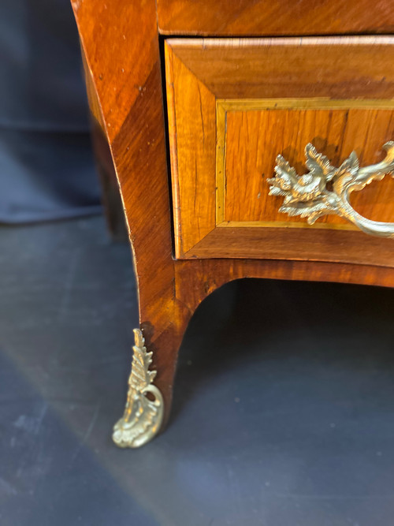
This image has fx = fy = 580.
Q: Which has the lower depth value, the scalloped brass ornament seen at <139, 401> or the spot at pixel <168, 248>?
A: It's the spot at pixel <168, 248>.
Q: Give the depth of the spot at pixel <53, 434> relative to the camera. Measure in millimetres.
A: Depth: 552 mm.
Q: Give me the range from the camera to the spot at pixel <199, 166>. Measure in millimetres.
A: Depth: 389 mm.
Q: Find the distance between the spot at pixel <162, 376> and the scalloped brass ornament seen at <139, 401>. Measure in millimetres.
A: 33 mm or so.
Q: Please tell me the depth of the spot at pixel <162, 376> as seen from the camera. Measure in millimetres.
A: 503 mm.
